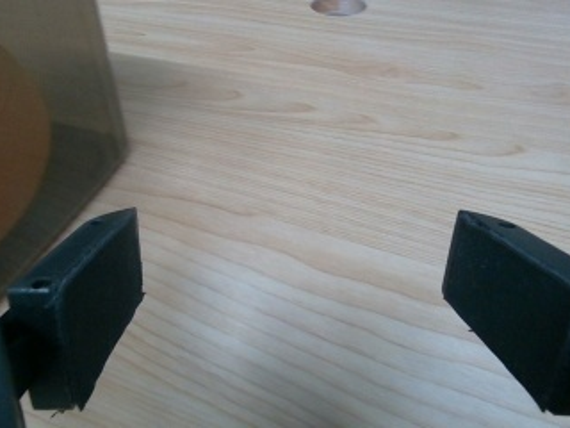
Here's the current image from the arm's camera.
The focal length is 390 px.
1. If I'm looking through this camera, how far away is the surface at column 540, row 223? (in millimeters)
Somewhere near 184 millimeters.
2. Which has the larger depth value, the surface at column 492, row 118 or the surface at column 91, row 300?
The surface at column 492, row 118 is more distant.
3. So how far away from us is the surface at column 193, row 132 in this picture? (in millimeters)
226 millimeters from the camera.
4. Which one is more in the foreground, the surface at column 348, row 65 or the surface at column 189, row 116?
Closer: the surface at column 189, row 116
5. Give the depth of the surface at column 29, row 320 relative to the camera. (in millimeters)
Close to 60 millimeters.
